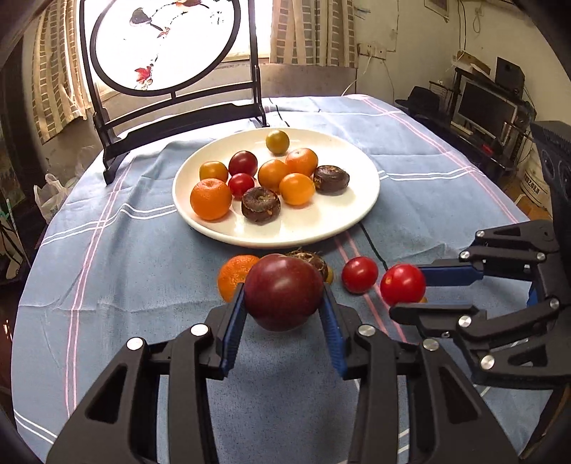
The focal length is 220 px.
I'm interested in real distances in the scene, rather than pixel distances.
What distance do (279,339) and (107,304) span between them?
16.8 centimetres

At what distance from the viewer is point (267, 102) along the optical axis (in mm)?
553

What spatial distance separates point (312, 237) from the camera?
0.579 feet

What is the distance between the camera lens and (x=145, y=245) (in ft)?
0.706

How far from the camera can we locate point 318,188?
0.253m

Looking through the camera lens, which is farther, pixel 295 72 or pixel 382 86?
pixel 382 86

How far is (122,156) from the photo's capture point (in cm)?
38.6

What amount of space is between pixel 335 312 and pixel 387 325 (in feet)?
0.327

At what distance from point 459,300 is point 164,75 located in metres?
0.562

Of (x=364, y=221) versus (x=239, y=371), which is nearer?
(x=239, y=371)

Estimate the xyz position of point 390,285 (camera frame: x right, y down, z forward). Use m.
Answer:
(0.065, 0.030, 0.117)

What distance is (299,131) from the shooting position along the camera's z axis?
0.336 metres

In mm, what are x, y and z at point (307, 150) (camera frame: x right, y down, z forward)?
(32, -108, 265)

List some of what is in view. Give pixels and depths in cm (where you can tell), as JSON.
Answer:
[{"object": "dark purple tomato", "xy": [282, 291], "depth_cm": 9.4}, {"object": "white plate", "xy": [321, 228]}, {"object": "dark wooden screen", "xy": [168, 46]}, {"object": "blue tablecloth", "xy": [118, 250], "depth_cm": 20.0}]

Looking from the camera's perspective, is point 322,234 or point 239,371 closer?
point 239,371

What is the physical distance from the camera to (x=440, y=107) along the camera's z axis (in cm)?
87.8

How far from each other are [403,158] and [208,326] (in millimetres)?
409

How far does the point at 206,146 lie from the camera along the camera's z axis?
0.300m
